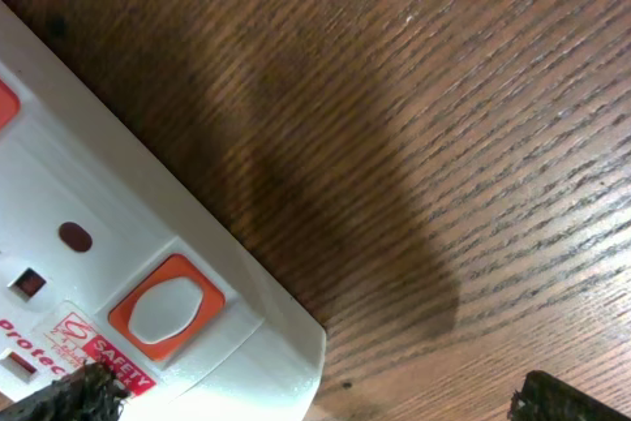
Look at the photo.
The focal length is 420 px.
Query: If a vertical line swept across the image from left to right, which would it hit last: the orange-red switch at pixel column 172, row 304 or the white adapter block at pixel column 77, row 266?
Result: the orange-red switch
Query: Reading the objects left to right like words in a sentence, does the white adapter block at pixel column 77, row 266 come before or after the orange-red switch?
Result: before
